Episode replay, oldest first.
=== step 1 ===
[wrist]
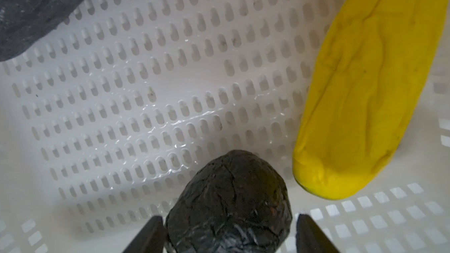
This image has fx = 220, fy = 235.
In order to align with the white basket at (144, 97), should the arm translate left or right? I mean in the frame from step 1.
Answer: left
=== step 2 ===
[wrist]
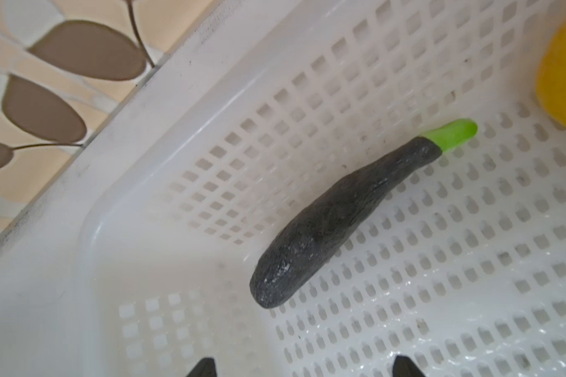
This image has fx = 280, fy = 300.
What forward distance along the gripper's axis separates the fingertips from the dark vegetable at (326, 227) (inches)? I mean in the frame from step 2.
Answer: 3.3
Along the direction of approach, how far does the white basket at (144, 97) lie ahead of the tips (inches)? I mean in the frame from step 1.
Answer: 3.1
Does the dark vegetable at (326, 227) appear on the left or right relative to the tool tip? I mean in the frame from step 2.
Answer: right
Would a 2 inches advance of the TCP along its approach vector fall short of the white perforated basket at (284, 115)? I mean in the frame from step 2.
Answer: yes
